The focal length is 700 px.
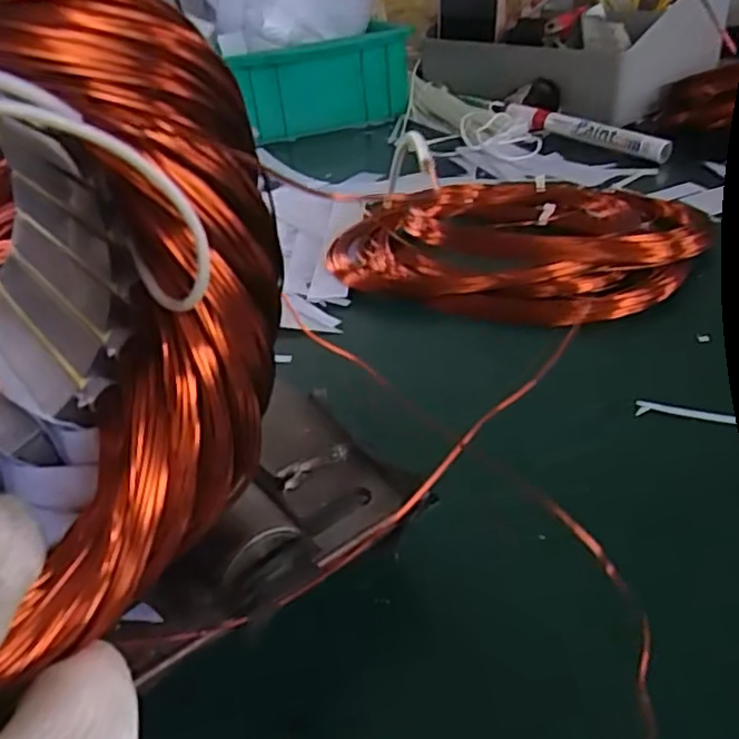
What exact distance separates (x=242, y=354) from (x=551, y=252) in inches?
9.87

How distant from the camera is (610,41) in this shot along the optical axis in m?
0.531

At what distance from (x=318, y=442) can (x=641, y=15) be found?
19.83 inches

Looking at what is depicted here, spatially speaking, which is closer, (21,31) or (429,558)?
(21,31)

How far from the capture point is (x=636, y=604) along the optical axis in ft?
1.647

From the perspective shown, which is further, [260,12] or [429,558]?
[260,12]

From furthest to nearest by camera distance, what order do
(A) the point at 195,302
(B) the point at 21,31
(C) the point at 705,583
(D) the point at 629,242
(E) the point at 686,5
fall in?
(E) the point at 686,5, (C) the point at 705,583, (D) the point at 629,242, (A) the point at 195,302, (B) the point at 21,31

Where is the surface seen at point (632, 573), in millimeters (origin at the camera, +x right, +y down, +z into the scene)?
(188, 146, 502)

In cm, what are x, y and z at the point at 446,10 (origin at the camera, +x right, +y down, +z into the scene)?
(7.5, -34.8, 67.9)

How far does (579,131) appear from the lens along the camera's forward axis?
1.721ft

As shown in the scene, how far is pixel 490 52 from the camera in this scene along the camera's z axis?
60.8cm

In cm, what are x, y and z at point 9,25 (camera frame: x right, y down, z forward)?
(-4.5, -4.3, 8.7)

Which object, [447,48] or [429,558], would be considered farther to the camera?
[447,48]

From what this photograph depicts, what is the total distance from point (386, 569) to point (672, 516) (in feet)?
0.666

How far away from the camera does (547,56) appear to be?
1.865ft

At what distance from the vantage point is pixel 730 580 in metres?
0.480

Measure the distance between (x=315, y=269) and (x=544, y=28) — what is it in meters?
0.332

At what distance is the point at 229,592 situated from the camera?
0.152 m

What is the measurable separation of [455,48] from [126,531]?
61.4 cm

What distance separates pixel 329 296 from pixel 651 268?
0.156 meters

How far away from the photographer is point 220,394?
13.0 cm

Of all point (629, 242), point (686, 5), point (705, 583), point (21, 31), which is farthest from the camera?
point (686, 5)

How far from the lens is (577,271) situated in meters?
0.338
